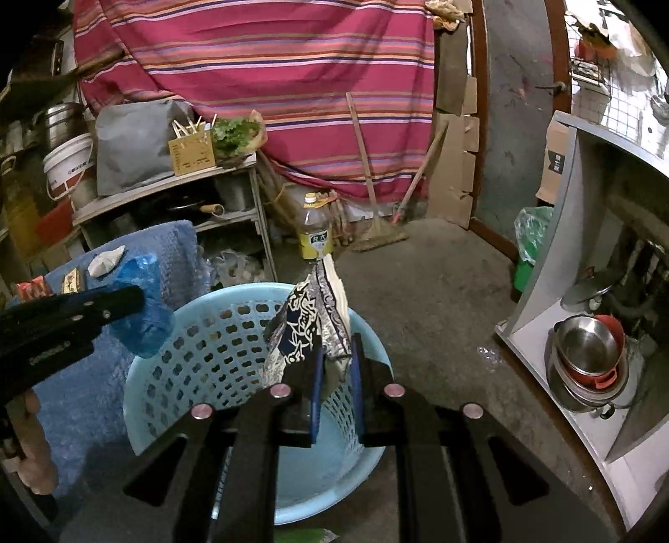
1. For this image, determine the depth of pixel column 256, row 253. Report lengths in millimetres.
Approximately 1131 millimetres.
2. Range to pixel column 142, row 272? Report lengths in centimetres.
Depth: 15.2 centimetres.
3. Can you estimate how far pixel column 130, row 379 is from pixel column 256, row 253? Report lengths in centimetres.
I get 99.3 centimetres.
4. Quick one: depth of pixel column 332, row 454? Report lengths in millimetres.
315 millimetres.
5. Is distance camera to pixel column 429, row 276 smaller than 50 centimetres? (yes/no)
No.
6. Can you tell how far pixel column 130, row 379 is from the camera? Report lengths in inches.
Looks like 6.8 inches.
